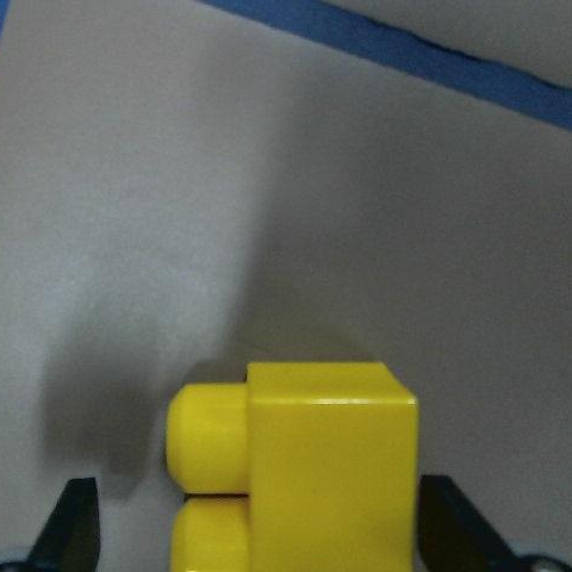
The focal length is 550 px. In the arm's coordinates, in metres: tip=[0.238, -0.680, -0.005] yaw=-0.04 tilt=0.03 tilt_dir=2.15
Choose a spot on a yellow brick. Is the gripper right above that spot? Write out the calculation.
Yellow brick: pixel (329, 466)
Spot straight below the gripper: (261, 486)
Offset right in the image ≈ 0.014 m
Offset up in the image ≈ 0.020 m
Image right, in the arm's axes = (cos(yaw), sin(yaw)) = (cos(-0.04), sin(-0.04)) = (0.999, -0.040)
Image up, in the arm's axes = (-sin(yaw), cos(yaw)) = (0.040, 0.999)
Move = offset right · image right + offset up · image up = 0.014 · (0.999, -0.040) + 0.020 · (0.040, 0.999) = (0.015, 0.019) m
Goal = tip + move = (0.238, -0.680) + (0.015, 0.019) = (0.253, -0.661) m
Distance to move = √(0.015² + 0.019²) = 0.024 m
Lined up (within 0.02 m)? 0.024 ≥ 0.02, so no
